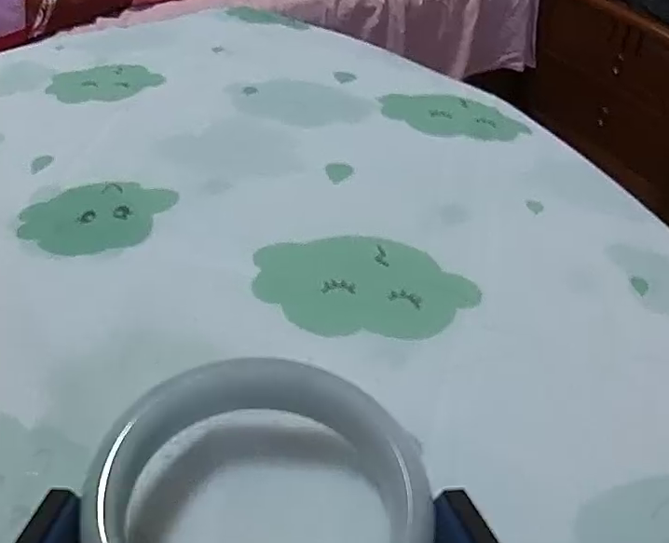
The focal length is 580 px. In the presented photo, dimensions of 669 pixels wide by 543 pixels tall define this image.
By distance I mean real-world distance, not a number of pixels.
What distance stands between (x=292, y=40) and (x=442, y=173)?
0.503 feet

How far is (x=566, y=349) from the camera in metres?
0.161

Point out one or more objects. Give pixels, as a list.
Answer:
- pale translucent white bangle (121,460)

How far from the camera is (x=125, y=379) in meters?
0.151

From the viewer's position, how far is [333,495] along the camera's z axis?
0.129 metres

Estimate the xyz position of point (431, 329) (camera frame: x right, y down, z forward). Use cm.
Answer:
(2.9, 1.7, 16.7)

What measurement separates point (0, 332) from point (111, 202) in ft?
0.229

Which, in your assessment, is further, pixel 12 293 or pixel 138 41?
pixel 138 41

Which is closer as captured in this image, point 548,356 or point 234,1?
point 548,356

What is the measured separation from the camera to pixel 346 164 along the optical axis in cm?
22.7

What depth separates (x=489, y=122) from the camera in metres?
0.255

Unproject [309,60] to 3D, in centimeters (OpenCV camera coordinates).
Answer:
(-1.1, -11.7, 29.9)

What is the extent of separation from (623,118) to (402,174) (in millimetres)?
1293

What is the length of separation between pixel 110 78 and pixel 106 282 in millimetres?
162

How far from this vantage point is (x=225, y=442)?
0.453 feet

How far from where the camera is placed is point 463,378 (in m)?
0.154

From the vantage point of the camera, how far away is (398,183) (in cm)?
21.8

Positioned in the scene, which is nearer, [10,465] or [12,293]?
[10,465]
